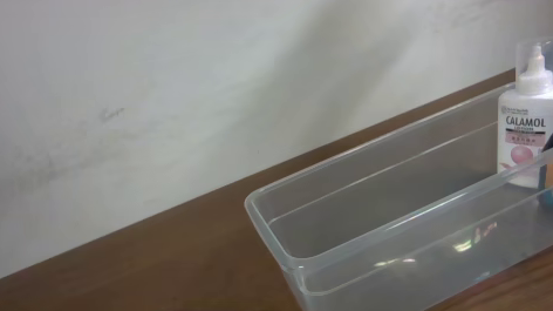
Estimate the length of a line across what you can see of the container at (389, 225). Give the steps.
Actual size ≈ 16.2 cm
Edge pixels: (431, 116), (500, 271)
Size in the image = √((500 - 431)² + (271 - 116)²) = 170 px
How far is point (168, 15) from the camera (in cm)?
52.3
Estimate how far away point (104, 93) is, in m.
0.539
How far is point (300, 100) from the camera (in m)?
0.624
